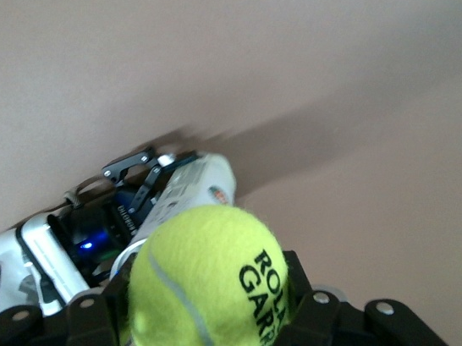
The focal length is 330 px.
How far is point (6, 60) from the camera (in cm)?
37.9
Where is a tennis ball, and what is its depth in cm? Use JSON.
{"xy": [209, 277], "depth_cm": 11.8}
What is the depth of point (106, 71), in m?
0.38
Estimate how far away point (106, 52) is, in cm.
37.3
